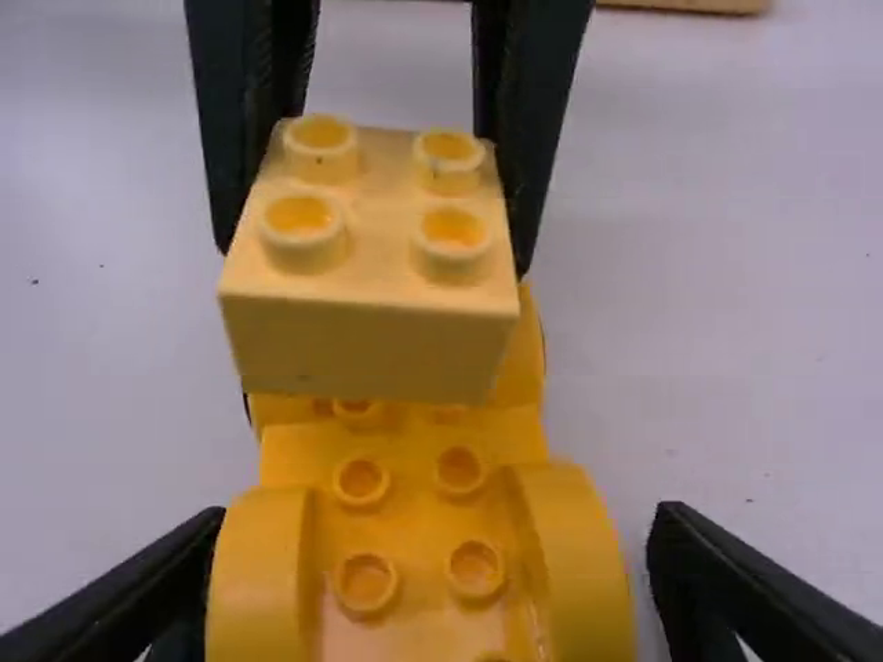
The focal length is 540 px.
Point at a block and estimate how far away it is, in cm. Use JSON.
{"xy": [366, 342], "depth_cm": 6.2}
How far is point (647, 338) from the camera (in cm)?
14.6
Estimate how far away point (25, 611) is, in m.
0.095
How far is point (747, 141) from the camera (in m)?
0.225
